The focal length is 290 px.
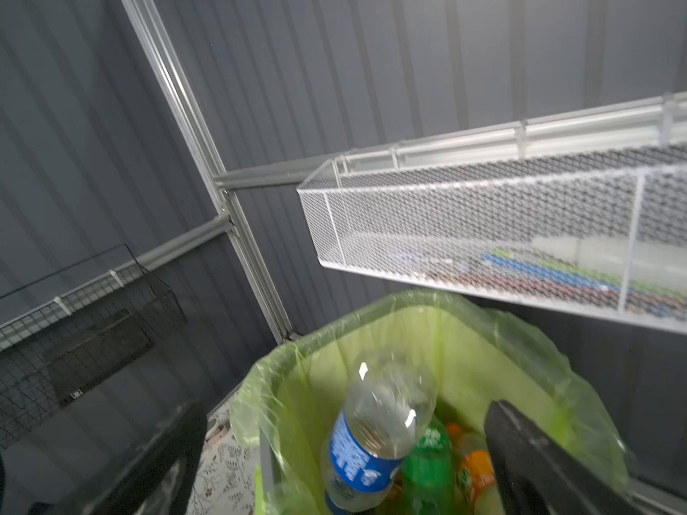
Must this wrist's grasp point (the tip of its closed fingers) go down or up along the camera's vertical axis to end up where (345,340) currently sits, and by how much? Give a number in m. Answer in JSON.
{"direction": "down", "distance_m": 0.051}

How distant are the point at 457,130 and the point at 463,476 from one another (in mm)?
373

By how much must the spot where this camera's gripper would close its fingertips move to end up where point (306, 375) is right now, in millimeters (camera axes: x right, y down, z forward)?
(-45, 87, 263)

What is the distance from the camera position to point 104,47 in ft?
1.82

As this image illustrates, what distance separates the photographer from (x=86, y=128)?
0.55 metres

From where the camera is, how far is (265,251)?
789mm

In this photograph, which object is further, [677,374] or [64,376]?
[64,376]

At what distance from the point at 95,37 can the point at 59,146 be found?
208 mm

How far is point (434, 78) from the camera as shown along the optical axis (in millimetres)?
321

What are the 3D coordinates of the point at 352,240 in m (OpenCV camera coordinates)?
(0.011, -0.020, 0.352)

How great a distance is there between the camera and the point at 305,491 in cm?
23.1

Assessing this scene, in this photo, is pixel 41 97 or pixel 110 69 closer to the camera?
pixel 41 97

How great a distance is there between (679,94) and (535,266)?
156 millimetres

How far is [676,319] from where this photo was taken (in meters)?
0.19

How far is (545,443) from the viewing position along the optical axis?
2.85 inches

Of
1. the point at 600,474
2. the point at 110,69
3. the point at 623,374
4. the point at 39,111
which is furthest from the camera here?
the point at 110,69

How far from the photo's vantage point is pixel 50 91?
1.661 ft

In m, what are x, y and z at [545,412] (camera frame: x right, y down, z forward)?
(0.170, 0.121, 0.242)

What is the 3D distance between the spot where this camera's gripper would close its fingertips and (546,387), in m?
0.22

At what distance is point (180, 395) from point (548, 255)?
0.82m

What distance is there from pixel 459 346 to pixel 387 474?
0.17 meters

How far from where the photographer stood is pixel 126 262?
61.3 centimetres

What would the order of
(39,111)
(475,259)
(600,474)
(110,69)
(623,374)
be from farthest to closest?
1. (110,69)
2. (39,111)
3. (623,374)
4. (475,259)
5. (600,474)

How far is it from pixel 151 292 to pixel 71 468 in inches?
13.61

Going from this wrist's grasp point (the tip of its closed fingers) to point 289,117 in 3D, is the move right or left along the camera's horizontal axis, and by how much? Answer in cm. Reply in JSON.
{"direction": "left", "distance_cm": 9.3}

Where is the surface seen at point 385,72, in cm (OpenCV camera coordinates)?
(5.2, -21.5, 35.3)

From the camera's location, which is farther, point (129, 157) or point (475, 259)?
point (129, 157)
